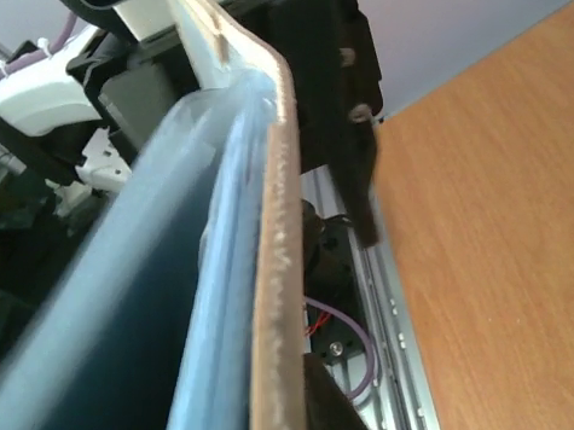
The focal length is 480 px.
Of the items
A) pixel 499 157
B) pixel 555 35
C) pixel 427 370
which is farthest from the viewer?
pixel 555 35

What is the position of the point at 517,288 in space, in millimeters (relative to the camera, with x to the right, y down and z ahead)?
(212, 67, 447)

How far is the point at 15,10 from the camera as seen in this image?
2.061ft

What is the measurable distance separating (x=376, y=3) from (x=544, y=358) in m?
0.488

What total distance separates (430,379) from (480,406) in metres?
0.050

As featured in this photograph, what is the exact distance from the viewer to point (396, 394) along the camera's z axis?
1.526 ft

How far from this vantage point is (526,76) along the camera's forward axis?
58.0cm

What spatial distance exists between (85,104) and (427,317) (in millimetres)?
377

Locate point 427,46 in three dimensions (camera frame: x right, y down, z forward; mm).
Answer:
(205, -247, 700)

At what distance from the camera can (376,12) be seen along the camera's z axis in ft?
2.168

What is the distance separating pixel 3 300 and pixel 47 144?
11.620 feet

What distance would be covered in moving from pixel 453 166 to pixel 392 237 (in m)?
0.113

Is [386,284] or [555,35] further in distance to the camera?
[555,35]

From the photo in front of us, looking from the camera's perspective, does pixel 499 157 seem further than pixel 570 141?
Yes

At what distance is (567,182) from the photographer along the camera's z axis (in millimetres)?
472

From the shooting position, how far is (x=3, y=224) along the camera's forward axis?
4849 millimetres

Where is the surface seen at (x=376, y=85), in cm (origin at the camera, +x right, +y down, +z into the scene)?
(3.6, -5.3, 19.4)

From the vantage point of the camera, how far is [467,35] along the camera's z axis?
69.2 centimetres

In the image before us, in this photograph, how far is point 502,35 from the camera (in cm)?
69.5

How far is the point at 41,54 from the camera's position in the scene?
35.8 centimetres

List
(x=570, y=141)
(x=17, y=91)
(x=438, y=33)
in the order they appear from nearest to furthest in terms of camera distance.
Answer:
(x=17, y=91)
(x=570, y=141)
(x=438, y=33)

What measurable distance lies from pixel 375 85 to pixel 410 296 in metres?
0.363
